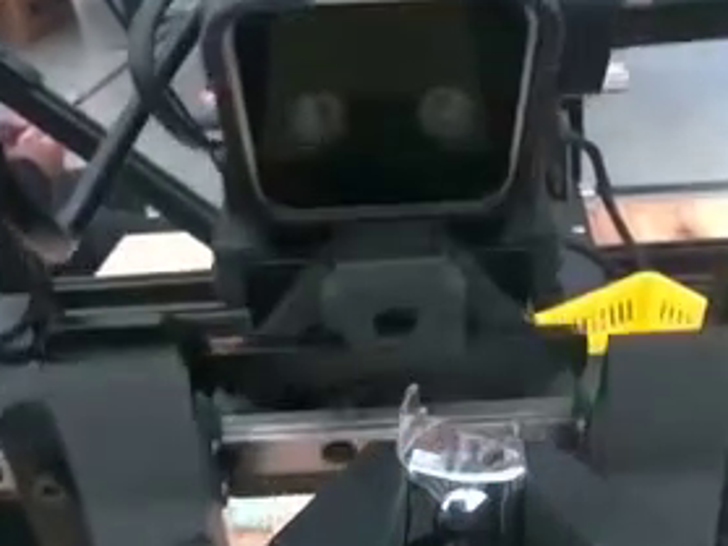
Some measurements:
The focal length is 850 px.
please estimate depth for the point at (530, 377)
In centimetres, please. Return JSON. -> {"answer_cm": 14.8}
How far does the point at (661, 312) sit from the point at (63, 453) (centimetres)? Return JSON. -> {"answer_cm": 44.6}
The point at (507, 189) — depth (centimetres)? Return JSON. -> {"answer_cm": 14.6}
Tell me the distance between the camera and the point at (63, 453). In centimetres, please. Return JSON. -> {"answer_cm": 12.7}
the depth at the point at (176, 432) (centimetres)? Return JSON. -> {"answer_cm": 12.5}
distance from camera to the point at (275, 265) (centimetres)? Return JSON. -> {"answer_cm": 14.7}
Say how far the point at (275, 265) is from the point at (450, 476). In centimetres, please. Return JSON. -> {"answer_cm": 6.1}
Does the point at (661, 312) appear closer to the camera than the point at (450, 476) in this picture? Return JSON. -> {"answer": false}
